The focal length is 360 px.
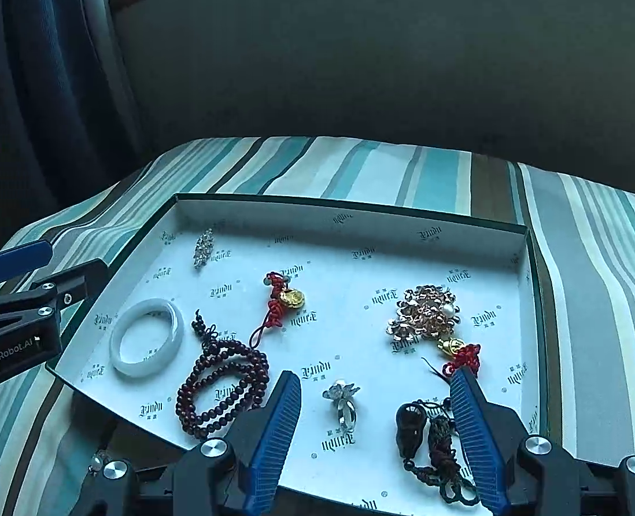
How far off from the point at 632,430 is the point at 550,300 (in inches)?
4.66

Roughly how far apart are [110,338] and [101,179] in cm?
70.1

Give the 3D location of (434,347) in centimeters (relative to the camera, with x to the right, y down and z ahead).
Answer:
(7.4, 5.7, 21.0)

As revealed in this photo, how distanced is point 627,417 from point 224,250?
0.342 m

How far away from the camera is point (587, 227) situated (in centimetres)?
29.7

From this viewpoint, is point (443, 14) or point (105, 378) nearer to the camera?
point (105, 378)

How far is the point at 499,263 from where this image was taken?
0.824 feet

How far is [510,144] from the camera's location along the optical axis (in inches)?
23.20

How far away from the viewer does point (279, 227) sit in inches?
12.34

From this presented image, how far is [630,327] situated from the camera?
0.615 ft

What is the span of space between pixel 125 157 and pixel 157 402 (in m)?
0.813

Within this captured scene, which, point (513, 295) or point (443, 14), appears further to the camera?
point (443, 14)

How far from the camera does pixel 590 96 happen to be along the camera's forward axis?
17.85 inches

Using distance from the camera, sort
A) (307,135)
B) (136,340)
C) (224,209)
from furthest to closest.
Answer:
1. (307,135)
2. (224,209)
3. (136,340)

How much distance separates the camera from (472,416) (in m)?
0.082

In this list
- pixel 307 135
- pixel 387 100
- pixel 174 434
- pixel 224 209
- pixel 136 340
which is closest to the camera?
pixel 174 434

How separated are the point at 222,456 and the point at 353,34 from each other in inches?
26.50

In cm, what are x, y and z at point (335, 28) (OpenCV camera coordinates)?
(1.5, -42.9, 56.0)

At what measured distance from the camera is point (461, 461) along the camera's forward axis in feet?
0.505

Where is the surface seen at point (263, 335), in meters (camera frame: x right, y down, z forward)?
(-0.038, 0.053, 0.237)

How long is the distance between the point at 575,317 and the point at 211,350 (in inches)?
10.30

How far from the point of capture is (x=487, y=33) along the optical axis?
46.8 centimetres

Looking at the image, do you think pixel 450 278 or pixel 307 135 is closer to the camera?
pixel 450 278
